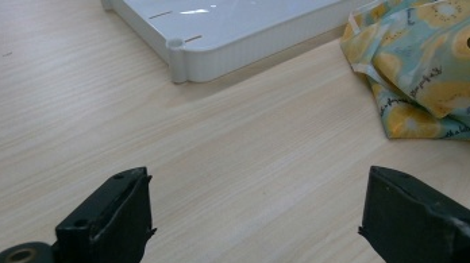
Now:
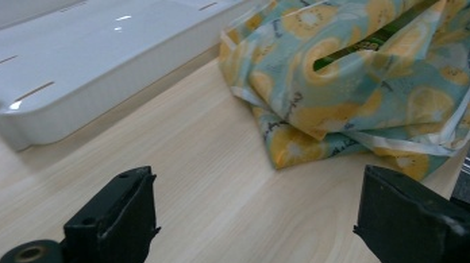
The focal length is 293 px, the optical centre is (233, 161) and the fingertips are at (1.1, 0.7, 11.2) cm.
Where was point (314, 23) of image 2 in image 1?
[451, 14]
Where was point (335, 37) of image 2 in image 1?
out of view
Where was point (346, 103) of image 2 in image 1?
out of view
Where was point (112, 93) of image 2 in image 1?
[254, 51]
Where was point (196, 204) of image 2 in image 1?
[318, 151]
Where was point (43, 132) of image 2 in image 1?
[200, 71]
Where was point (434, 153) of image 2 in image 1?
out of view
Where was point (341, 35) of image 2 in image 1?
out of view
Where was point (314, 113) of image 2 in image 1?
[447, 88]
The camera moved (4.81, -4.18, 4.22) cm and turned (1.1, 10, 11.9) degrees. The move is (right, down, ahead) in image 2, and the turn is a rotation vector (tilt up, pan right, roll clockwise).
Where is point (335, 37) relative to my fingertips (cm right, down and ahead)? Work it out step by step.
Match in image 1: out of view, so can't triangulate
Depth by eye ≈ 20.8 cm
Right of the camera = (x - centre x) × depth / focal length = (335 - 233) × 20.8 / 293 = 7.2 cm
Down from the camera = (y - centre y) × depth / focal length = (37 - 161) × 20.8 / 293 = -8.8 cm
From the fingertips = (right, down, depth) - fingertips = (7.2, -8.8, 20.8) - (1.1, 0.7, 11.2) = (6.1, -9.5, 9.6) cm
Would closing now pinch that exact spot? no
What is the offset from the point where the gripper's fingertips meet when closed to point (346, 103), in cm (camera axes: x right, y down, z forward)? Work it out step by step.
Match in image 1: out of view, so can't triangulate
Depth by eye ≈ 20.5 cm
Right of the camera = (x - centre x) × depth / focal length = (346 - 233) × 20.5 / 293 = 7.9 cm
Down from the camera = (y - centre y) × depth / focal length = (103 - 161) × 20.5 / 293 = -4.1 cm
From the fingertips = (right, down, depth) - fingertips = (7.9, -4.1, 20.5) - (1.1, 0.7, 11.2) = (6.8, -4.8, 9.3) cm
Would closing now pinch that exact spot? no
